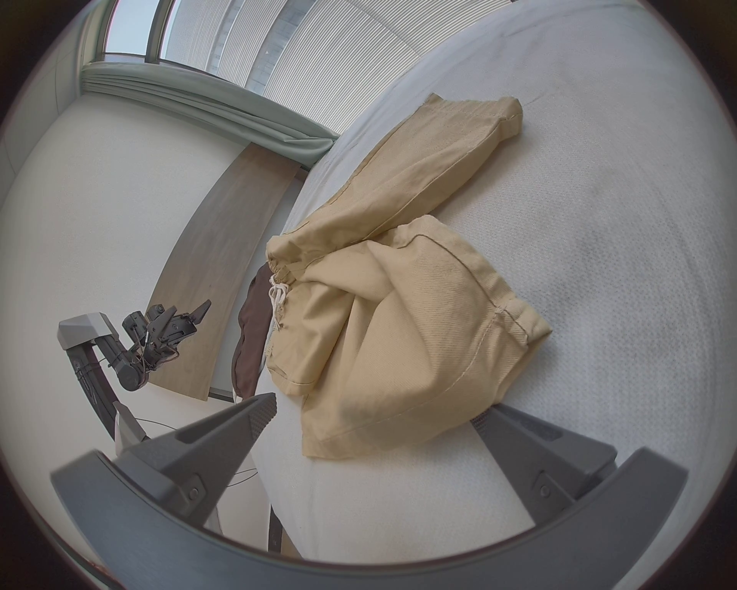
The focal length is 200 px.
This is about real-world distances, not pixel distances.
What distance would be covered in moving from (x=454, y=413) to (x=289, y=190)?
138.5 cm

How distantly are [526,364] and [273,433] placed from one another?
326 mm

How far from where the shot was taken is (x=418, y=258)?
0.092m

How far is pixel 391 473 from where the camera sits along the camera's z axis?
0.093 metres

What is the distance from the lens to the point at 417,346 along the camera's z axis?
0.085m

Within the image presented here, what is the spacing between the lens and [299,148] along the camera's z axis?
996 millimetres

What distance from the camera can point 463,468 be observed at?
0.067 metres

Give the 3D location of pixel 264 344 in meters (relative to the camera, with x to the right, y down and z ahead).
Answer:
(-0.233, 0.110, 0.412)

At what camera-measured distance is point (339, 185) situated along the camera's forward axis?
1.333 ft

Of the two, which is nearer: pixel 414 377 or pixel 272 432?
pixel 414 377

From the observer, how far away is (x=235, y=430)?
0.056 m

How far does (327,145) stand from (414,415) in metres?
1.348

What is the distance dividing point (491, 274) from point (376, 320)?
0.228ft

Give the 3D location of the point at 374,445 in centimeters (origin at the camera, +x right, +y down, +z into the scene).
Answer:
(0.4, 8.6, 9.8)

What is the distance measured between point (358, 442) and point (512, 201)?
0.169 metres

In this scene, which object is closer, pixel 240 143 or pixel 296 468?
pixel 296 468

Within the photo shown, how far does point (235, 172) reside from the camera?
92.4 centimetres

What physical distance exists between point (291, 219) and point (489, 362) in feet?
3.061

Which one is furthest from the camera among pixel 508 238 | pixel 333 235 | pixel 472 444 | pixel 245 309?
pixel 245 309

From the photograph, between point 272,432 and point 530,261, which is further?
point 272,432

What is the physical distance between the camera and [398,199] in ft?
0.450

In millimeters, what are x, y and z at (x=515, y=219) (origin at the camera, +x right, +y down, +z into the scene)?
(81, -42, 90)

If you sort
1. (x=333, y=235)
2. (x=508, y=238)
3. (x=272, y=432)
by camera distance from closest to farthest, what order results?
(x=508, y=238)
(x=333, y=235)
(x=272, y=432)
